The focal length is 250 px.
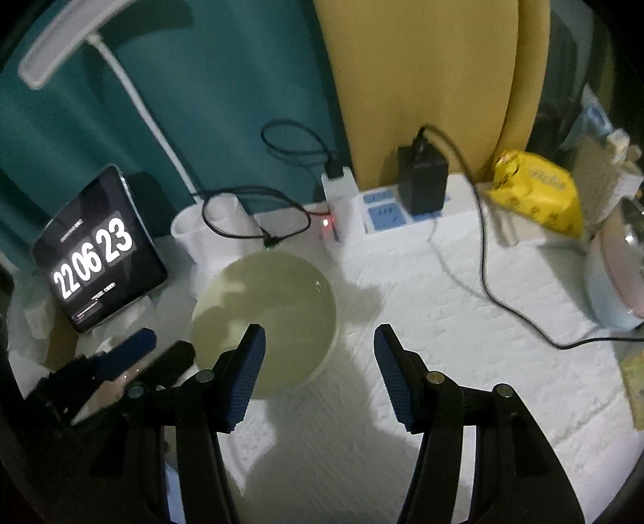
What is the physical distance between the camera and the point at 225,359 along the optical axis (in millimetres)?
89

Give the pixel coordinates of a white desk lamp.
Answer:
(60, 49)

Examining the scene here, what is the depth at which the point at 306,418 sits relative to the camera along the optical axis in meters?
0.18

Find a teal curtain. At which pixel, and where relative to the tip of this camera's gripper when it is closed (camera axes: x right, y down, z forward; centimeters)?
[226,80], offset (-8.9, -20.9, 4.7)

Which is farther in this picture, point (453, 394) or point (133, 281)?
point (133, 281)

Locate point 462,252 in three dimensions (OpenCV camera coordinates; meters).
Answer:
(0.151, -0.012, 0.230)

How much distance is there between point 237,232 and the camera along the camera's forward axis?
0.26m

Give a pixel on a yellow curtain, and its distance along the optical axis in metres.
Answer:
(422, 80), 0.161 metres

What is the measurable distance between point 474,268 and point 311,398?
0.20 metres

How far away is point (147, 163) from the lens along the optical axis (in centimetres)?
24.5

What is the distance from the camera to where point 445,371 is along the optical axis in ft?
0.57

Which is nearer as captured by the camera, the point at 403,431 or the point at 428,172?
the point at 403,431

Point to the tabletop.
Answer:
[463, 322]

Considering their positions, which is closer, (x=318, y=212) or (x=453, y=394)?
(x=453, y=394)

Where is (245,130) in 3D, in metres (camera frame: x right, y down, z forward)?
(-0.076, -0.137, 0.222)

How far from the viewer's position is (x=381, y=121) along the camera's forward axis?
0.20 m

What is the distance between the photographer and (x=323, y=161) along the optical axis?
0.869 feet

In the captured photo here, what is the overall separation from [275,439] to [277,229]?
232 millimetres

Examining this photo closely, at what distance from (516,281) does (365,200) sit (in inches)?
7.48

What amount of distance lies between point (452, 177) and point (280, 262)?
0.23 m

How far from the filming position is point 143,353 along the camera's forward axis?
140 mm
